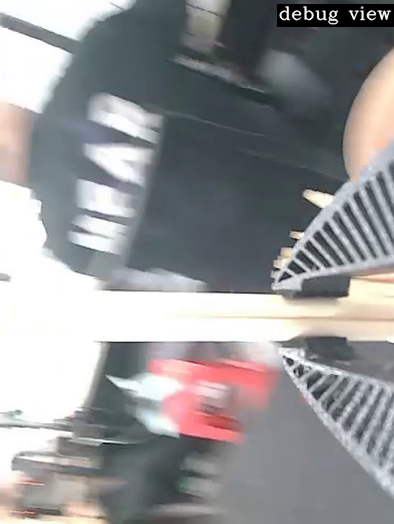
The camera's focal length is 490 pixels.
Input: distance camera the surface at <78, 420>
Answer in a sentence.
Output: From the lens, the surface at <78, 420> is about 1.94 m away.
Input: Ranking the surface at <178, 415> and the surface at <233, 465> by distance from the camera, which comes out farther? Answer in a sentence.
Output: As for the surface at <178, 415> and the surface at <233, 465>, the farther away is the surface at <178, 415>.
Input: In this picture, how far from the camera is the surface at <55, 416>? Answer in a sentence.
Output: From the lens, the surface at <55, 416> is about 2.01 m away.
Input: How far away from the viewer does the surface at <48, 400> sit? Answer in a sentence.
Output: In this image, the depth of the surface at <48, 400> is roughly 2.11 m.
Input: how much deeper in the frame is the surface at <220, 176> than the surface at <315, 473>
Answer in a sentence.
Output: With the surface at <315, 473> set to zero depth, the surface at <220, 176> sits at 0.33 m.
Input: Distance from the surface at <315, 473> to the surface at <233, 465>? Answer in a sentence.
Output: Measured in 3D, the distance from the surface at <233, 465> to the surface at <315, 473> is 0.18 m.
